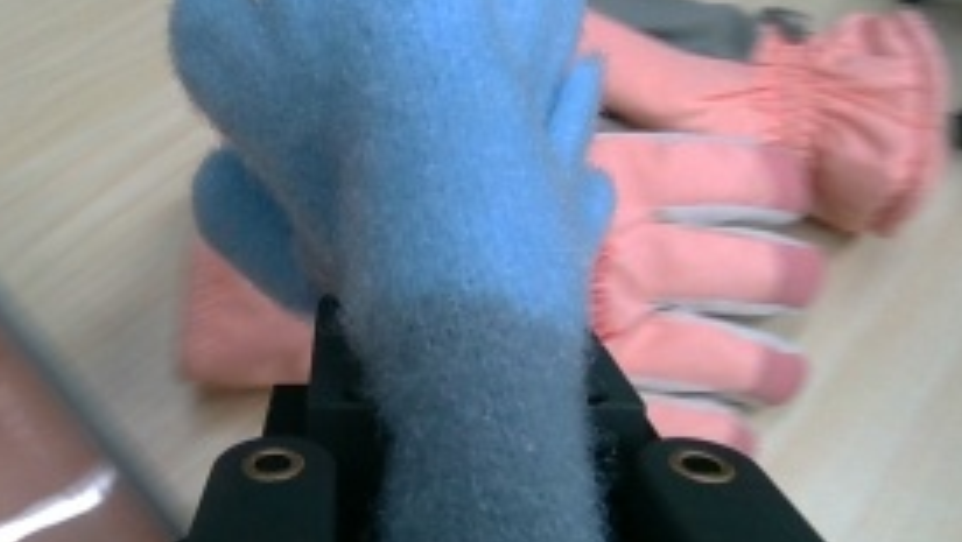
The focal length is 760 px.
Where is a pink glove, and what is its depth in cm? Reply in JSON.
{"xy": [834, 96], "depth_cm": 27.3}
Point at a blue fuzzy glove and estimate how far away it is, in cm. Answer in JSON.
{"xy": [404, 194], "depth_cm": 8.5}
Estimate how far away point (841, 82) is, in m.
0.274
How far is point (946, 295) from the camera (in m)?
0.291
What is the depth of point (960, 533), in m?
0.246
